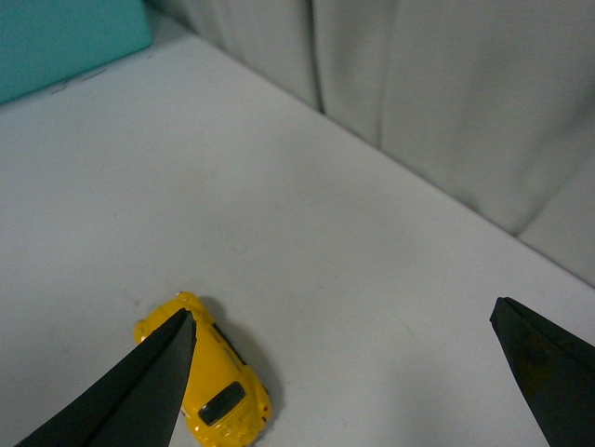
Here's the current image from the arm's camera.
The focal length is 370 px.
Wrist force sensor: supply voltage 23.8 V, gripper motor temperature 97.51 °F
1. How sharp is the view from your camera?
Somewhat soft and grainy
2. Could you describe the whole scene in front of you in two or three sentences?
A small yellow toy car sits on a pale, mostly empty surface, partly hidden behind one of two dark gripper fingers. A teal object pokes in at the top left corner. A light grey curtain-like backdrop runs along the upper right.
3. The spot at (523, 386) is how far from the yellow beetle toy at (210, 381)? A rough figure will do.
17 cm
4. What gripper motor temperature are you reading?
97.51 °F
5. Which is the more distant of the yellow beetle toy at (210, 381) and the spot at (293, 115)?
The spot at (293, 115)
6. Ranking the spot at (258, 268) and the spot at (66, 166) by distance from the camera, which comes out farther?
The spot at (66, 166)
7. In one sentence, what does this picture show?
It shows a yellow toy car on a pale surface beneath two dark gripper fingers, with a teal object in the corner and a greyish curtain-like backdrop behind.
